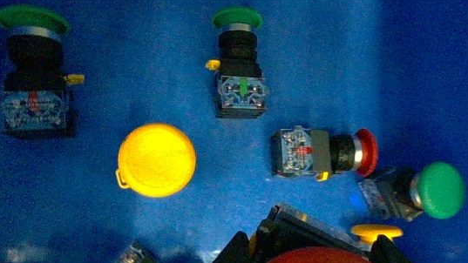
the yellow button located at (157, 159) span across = 0.04 metres
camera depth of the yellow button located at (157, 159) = 0.17 metres
